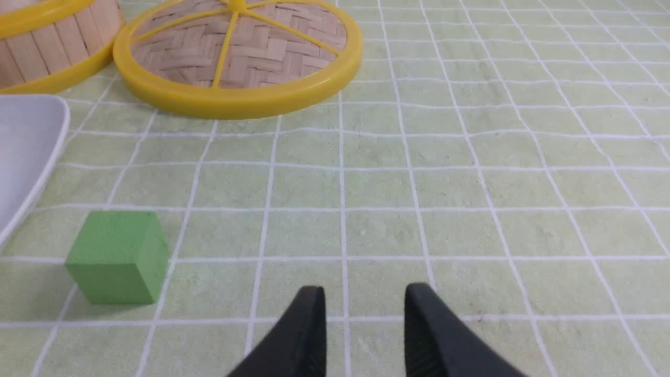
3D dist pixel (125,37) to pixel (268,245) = 0.274 m.
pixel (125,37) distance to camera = 0.432 m.
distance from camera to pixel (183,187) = 0.317 m.
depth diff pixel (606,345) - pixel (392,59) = -0.219 m.
